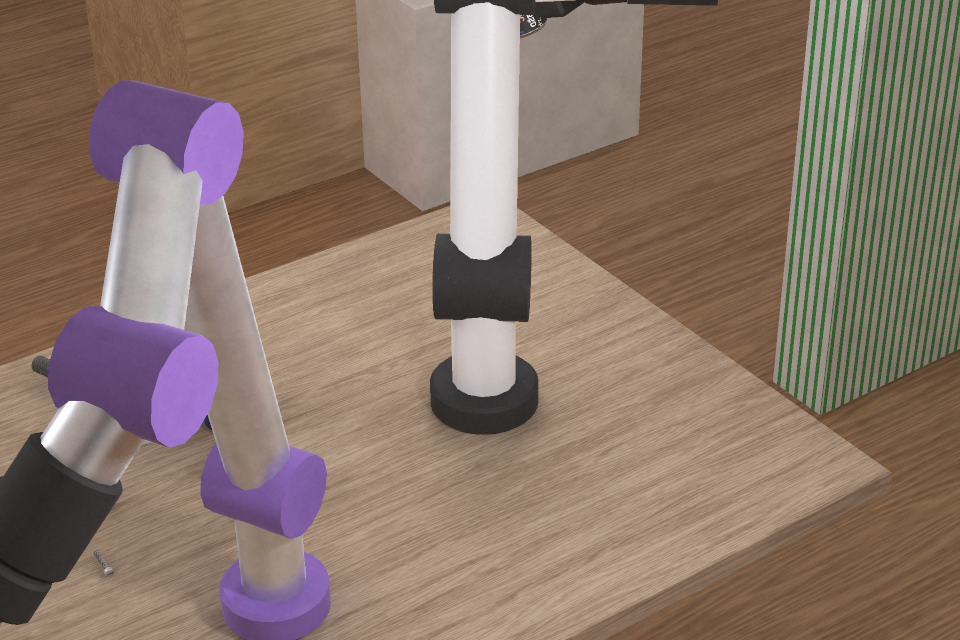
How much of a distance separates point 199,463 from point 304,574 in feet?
0.859

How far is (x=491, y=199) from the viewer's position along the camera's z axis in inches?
70.59

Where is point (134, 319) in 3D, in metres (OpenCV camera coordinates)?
(-0.232, 0.000, 1.197)

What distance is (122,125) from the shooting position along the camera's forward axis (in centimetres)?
129.5

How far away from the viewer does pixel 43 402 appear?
76.95 inches

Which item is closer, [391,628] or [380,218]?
[391,628]

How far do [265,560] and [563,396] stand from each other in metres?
0.468

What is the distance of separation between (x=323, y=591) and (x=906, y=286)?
5.220 ft

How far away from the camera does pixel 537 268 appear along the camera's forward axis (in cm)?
217.1

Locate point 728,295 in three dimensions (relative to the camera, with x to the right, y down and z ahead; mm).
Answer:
(461, -45, 3300)

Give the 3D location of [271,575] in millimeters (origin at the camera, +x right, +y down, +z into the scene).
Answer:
(-189, 232, 1617)

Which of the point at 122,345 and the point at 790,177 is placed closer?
the point at 122,345

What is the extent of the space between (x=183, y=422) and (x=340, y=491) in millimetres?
636

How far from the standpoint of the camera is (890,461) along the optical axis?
2889mm

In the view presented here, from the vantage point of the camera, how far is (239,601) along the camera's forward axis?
64.46 inches

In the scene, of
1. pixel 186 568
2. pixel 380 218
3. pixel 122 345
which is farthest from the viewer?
pixel 380 218

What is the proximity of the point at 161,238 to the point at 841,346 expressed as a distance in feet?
6.166

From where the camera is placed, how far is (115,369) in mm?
1168

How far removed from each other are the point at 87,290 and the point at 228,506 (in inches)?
72.94

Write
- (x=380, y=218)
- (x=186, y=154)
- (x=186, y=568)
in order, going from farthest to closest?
(x=380, y=218) → (x=186, y=568) → (x=186, y=154)

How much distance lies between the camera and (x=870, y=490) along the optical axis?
183.1 cm

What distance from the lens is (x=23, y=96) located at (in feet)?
13.154
